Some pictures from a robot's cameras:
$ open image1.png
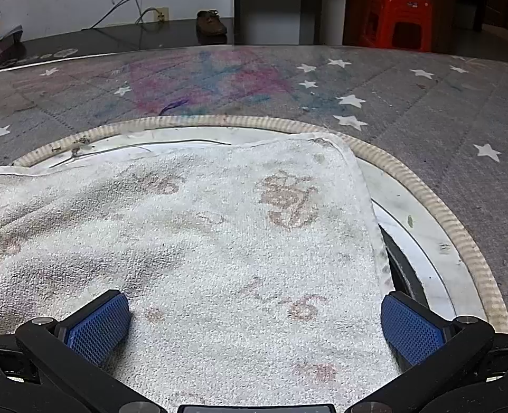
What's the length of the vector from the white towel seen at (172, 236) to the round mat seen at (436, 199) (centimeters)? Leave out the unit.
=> 15.4
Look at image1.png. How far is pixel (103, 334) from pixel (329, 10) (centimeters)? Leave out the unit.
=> 225.7
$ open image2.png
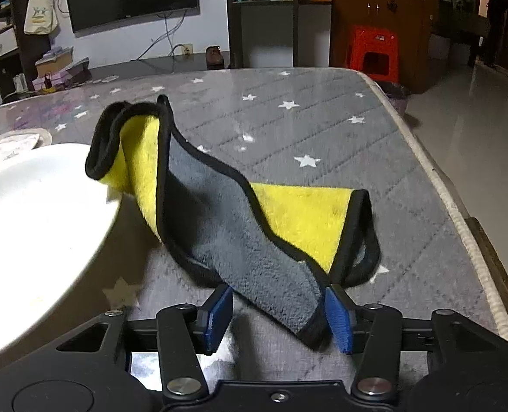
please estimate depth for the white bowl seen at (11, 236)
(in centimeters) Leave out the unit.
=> 23.1
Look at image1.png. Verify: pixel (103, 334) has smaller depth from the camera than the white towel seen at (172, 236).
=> yes
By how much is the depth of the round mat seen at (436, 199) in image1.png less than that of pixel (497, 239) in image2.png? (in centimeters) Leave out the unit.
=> 84.4
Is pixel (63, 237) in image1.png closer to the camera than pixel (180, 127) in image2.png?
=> yes
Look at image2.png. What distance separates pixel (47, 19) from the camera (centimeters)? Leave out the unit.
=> 188.0
